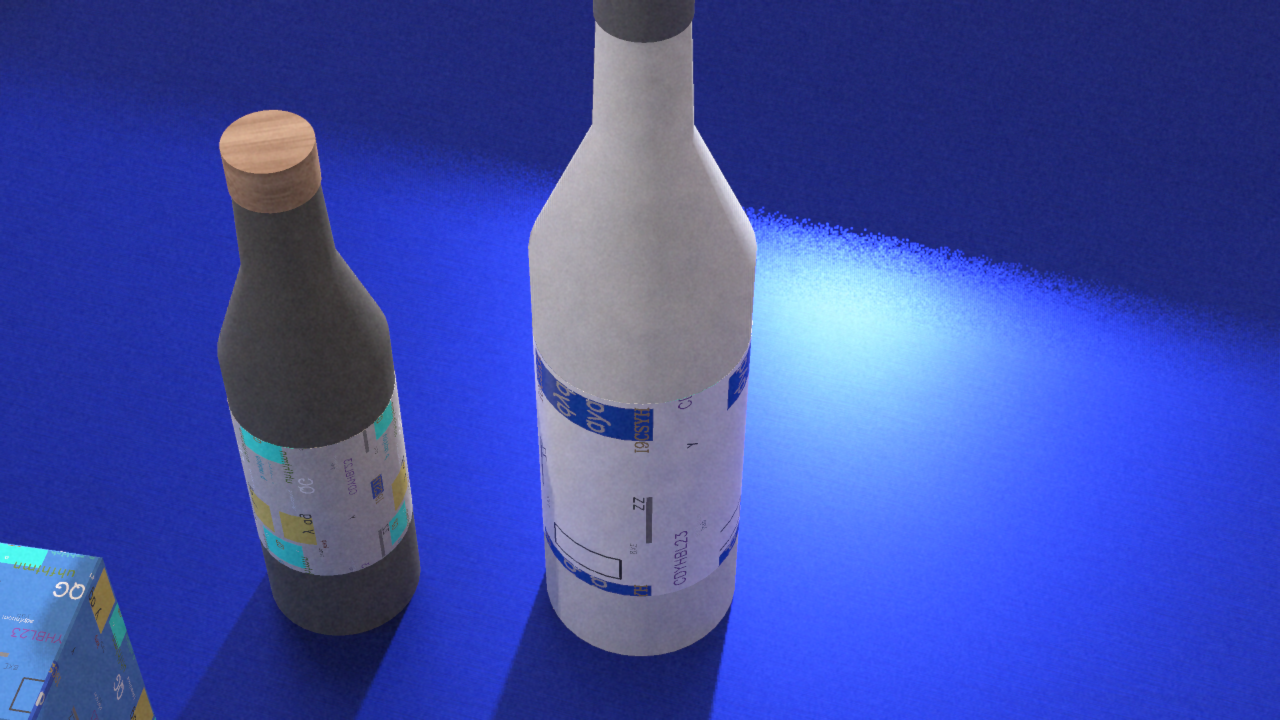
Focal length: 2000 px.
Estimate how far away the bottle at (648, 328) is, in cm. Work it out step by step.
Real size ≈ 7.3 cm
Edge pixels: (532, 328), (751, 328)
Size in pixels = 751 - 532 = 219 px
Distance from the camera = focal length · real size / size in pixels = 2000 · 7.3 / 219 = 66.7 cm
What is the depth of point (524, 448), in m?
0.845
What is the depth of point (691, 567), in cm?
74.0
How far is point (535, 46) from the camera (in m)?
1.024
